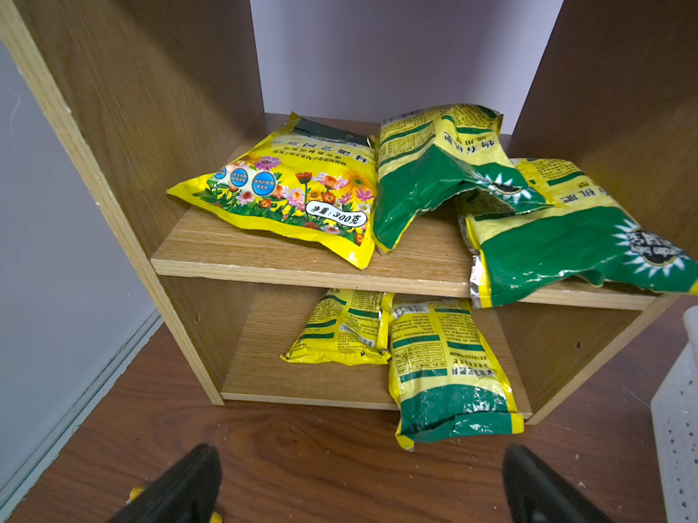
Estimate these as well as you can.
### Exercise: find the lateral displacement from the fingertips to the yellow-and-green fertilizer bag at column 450, row 389. [cm] Use signs: + is right.
8.6

### How big is the gap between the gripper tips and the yellow fertilizer bag at column 345, row 331 in cm?
18.9

### For this image, determine the depth of the yellow-and-green fertilizer bag at column 450, row 389. [cm]
26.6

